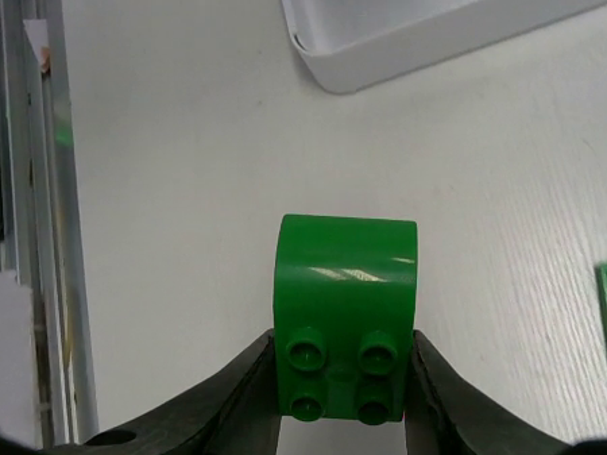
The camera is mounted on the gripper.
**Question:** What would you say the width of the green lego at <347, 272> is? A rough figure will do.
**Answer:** About 31 mm.

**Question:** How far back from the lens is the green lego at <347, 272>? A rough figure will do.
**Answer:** About 116 mm.

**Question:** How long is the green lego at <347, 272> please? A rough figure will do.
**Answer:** About 50 mm.

